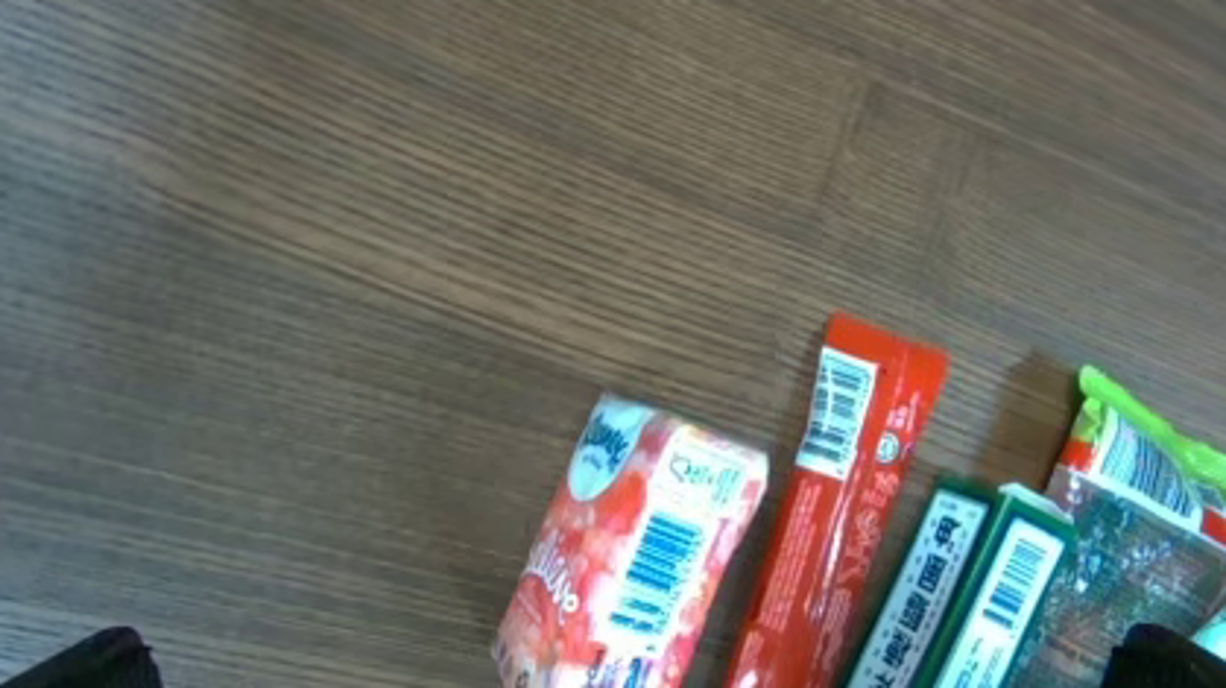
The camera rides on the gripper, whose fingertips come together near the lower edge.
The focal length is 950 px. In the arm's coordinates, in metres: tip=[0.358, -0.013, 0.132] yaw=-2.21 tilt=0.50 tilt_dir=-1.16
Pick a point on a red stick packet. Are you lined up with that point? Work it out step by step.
Red stick packet: at (879, 370)
Spot straight below the gripper: (477, 463)
Offset right in the picture ≈ 0.105 m
Offset up in the picture ≈ 0.023 m
Picture right, in the arm's axes = (cos(yaw), sin(yaw)) = (cos(-2.21), sin(-2.21)) = (-0.597, -0.803)
Picture up, in the arm's axes = (-sin(yaw), cos(yaw)) = (0.803, -0.597)
Move = offset right × picture right + offset up × picture up = 0.105 × (-0.597, -0.803) + 0.023 × (0.803, -0.597) = (-0.044, -0.098) m
Goal = tip + move = (0.358, -0.013) + (-0.044, -0.098) = (0.314, -0.111) m
Distance to move = √((-0.044)² + (-0.098)²) = 0.107 m
Lined up (within 0.02 m)? 0.107 ≥ 0.02, so no
